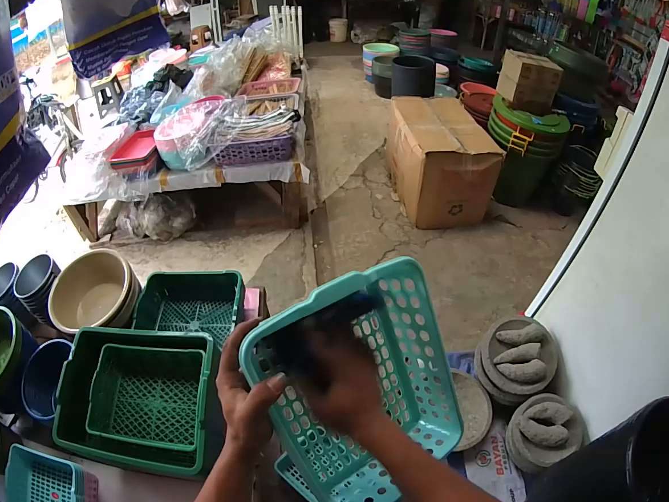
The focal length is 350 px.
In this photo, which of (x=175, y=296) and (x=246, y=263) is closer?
(x=175, y=296)

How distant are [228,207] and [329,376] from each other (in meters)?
1.728

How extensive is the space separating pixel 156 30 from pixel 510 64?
1879 mm

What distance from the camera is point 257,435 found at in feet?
0.981

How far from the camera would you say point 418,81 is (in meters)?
2.073

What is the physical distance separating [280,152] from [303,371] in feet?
4.615

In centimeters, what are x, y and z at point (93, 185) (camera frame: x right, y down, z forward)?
(-134.6, -37.7, 159.9)

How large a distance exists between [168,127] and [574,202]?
2426 mm

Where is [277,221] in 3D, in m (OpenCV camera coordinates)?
(-0.322, -0.170, 1.985)

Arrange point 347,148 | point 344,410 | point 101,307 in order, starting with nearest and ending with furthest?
point 344,410, point 101,307, point 347,148

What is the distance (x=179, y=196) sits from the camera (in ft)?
5.942

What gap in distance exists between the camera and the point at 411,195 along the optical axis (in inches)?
73.86

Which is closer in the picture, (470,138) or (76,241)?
(470,138)

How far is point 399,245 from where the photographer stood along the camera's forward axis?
1.894 metres

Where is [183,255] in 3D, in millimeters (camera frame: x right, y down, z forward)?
(-834, 20, 1813)

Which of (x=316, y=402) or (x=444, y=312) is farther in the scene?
(x=444, y=312)

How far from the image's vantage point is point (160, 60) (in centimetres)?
231.2

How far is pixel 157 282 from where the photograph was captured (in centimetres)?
106.3

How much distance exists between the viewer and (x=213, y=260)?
6.041 ft

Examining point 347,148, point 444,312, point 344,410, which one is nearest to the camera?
point 344,410

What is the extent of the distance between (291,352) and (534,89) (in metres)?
1.965

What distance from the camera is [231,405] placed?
1.021 ft

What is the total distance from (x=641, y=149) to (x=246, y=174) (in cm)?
158.4
